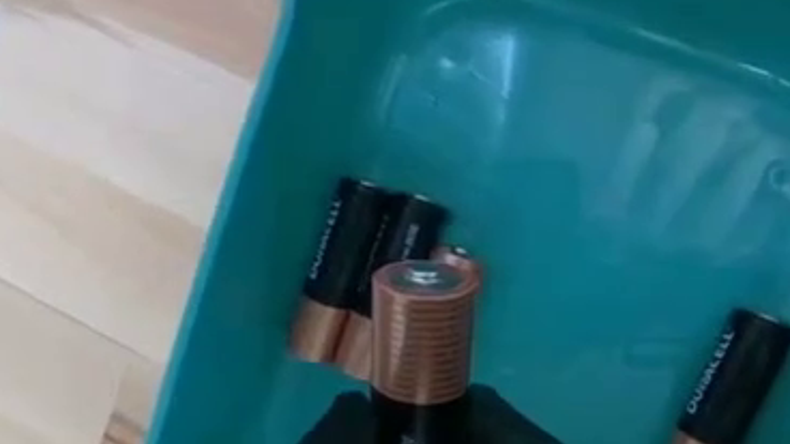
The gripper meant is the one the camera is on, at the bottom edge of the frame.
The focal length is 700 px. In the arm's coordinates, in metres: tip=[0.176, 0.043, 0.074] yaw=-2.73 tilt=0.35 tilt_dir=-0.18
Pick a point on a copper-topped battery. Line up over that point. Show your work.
Copper-topped battery: at (421, 288)
Going straight down, the gripper lands at: (404, 427)
Gap right in the picture ≈ 0.005 m
Gap up in the picture ≈ 0.024 m
Picture right, in the arm's axes = (cos(yaw), sin(yaw)) = (cos(-2.73), sin(-2.73)) = (-0.916, -0.400)
Picture up, in the arm's axes = (-sin(yaw), cos(yaw)) = (0.400, -0.916)
Move = gap right × picture right + gap up × picture up = 0.005 × (-0.916, -0.400) + 0.024 × (0.400, -0.916) = (0.005, -0.024) m
Target = tip + move = (0.176, 0.043) + (0.005, -0.024) = (0.181, 0.019) m
Length of the move = √(0.005² + (-0.024)²) = 0.025 m
Already lined up (within 0.02 m)? 0.025 ≥ 0.02, so no
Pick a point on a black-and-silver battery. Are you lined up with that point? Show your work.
Black-and-silver battery: at (754, 342)
Going straight down, the gripper lands at: (404, 427)
Gap right in the picture ≈ 0.067 m
Gap up in the picture ≈ 0.003 m
Picture right, in the arm's axes = (cos(yaw), sin(yaw)) = (cos(-2.73), sin(-2.73)) = (-0.916, -0.400)
Picture up, in the arm's axes = (-sin(yaw), cos(yaw)) = (0.400, -0.916)
Move = gap right × picture right + gap up × picture up = 0.067 × (-0.916, -0.400) + 0.003 × (0.400, -0.916) = (-0.060, -0.030) m
Target = tip + move = (0.176, 0.043) + (-0.060, -0.030) = (0.116, 0.013) m
Length of the move = √((-0.060)² + (-0.030)²) = 0.067 m
Lined up (within 0.02 m)? 0.067 ≥ 0.02, so no
